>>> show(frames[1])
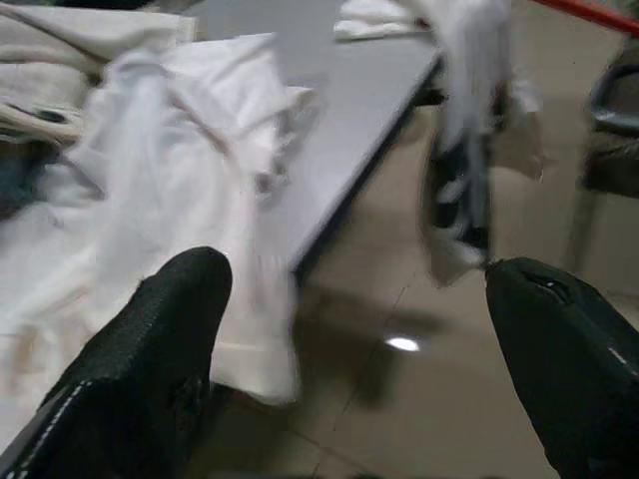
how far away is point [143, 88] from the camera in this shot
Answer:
28.2 centimeters
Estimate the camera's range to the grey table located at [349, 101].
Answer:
31.7 centimeters
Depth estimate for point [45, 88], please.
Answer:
29.5 centimeters
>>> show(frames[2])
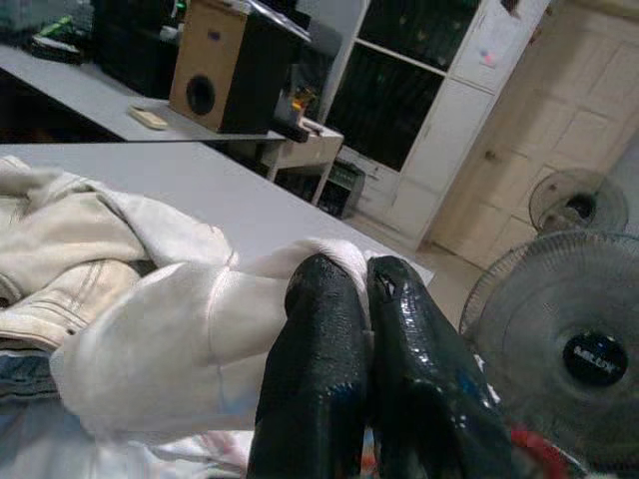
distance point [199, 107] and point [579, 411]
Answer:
116.1 centimeters
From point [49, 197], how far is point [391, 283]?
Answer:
37.7 centimeters
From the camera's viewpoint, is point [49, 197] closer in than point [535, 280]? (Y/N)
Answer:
Y
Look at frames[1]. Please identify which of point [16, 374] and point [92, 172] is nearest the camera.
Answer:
point [16, 374]
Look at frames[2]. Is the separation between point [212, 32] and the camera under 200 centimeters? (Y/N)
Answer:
Y
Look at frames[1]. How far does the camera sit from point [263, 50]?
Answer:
32.6 centimeters
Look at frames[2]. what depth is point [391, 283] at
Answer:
7.9 centimeters
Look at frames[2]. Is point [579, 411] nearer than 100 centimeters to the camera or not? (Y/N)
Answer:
Y
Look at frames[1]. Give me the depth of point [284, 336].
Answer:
17.9 centimeters
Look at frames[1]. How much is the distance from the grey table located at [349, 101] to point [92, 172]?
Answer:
18.8 centimeters
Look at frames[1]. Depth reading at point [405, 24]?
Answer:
37.9 centimeters
